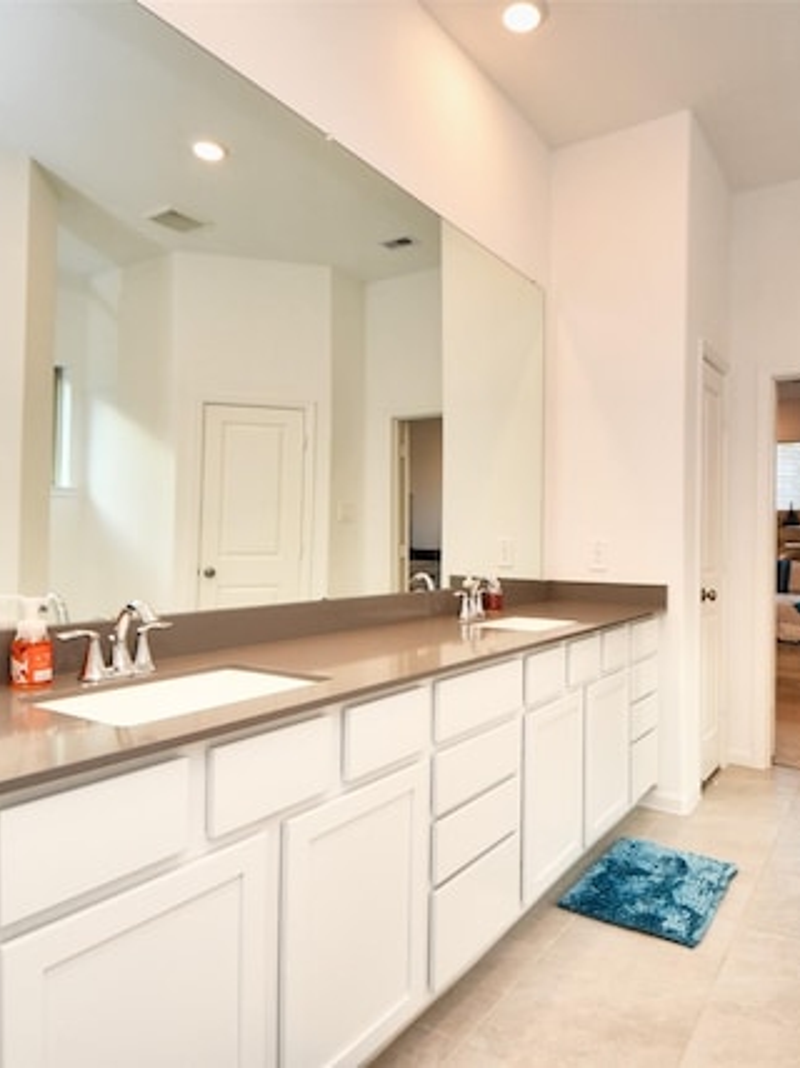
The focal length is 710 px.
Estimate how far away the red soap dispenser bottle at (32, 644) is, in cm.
135.8
